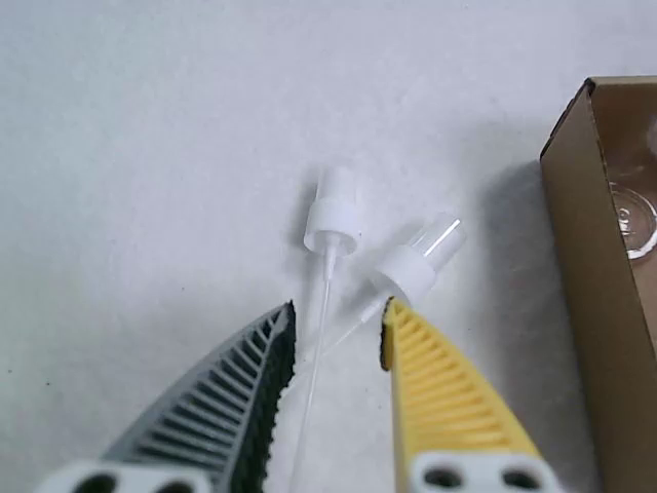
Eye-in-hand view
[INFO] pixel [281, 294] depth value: 9.1 in
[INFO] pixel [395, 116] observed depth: 10.5 in
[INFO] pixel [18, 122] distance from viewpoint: 11.8 in
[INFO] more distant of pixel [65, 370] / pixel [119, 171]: Pixel [119, 171]
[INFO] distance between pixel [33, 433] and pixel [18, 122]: 7.8 in
